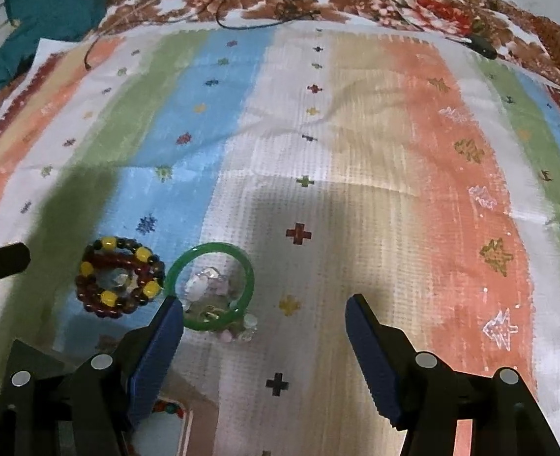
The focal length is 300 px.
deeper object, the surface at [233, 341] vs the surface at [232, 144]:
surface at [232, 144]
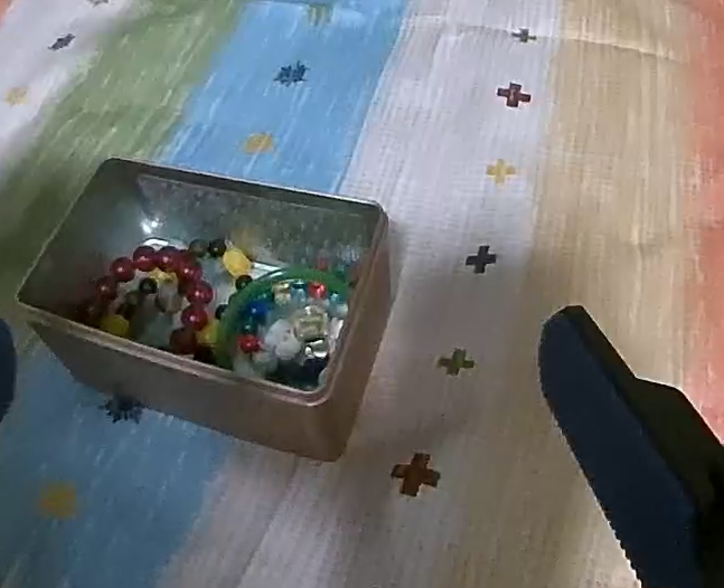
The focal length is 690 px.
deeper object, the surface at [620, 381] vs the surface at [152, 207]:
surface at [152, 207]
